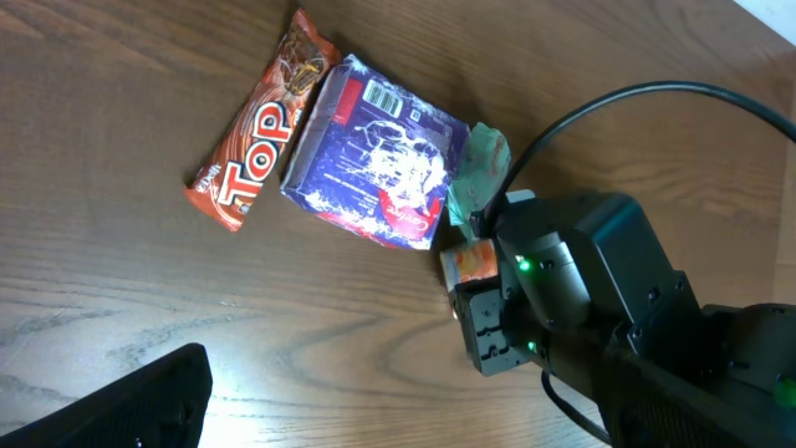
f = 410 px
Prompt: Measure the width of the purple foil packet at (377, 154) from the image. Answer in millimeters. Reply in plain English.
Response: Side to side, the width of the purple foil packet at (377, 154) is about 127mm.

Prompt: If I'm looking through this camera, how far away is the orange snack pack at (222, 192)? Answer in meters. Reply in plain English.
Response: From the viewpoint of this photo, the orange snack pack at (222, 192) is 0.302m away.

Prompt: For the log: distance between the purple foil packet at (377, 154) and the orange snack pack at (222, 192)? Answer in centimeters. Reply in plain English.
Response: The direct distance between the purple foil packet at (377, 154) and the orange snack pack at (222, 192) works out to 12.1cm.

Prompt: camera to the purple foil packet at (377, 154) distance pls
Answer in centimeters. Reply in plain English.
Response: Measured from the camera, the purple foil packet at (377, 154) is 31.8cm away.

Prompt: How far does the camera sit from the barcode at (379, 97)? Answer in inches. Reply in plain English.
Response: The camera sees the barcode at (379, 97) at a depth of 12.5in.

